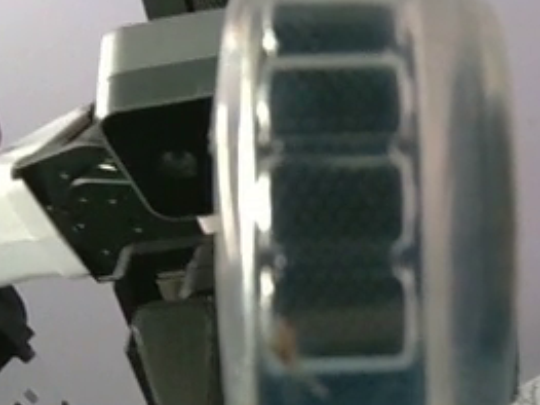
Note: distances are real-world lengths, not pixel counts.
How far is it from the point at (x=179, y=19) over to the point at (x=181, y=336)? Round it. 0.07 metres
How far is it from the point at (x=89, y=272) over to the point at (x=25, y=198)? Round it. 0.04 metres
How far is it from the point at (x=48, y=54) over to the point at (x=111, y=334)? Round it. 0.27 metres
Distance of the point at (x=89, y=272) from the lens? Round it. 0.36 metres
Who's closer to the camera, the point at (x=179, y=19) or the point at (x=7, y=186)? the point at (x=179, y=19)
